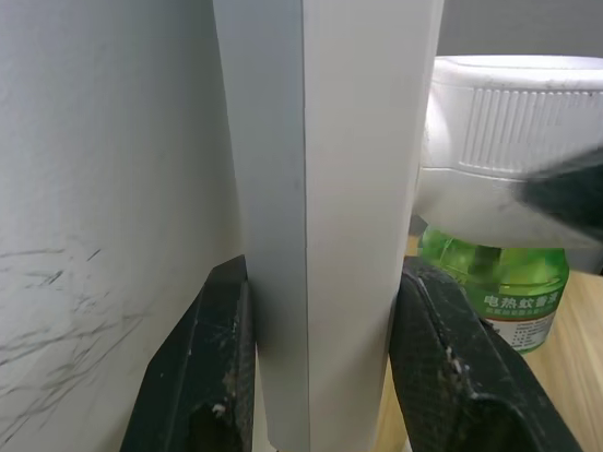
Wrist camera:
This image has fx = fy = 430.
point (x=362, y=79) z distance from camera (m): 0.06
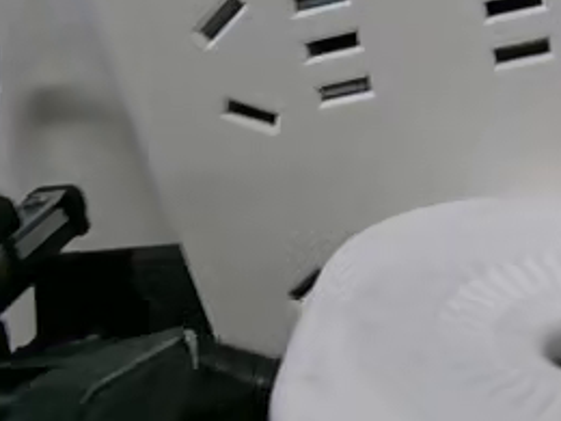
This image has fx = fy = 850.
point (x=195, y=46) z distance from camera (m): 0.12
